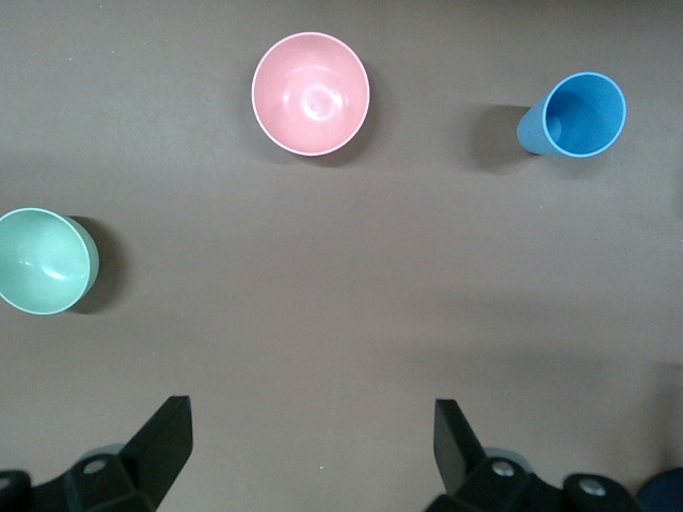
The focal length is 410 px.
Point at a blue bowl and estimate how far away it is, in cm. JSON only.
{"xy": [48, 253], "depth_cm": 54.5}
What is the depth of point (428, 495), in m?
0.583
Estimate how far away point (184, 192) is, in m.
0.540
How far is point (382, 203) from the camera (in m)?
0.533
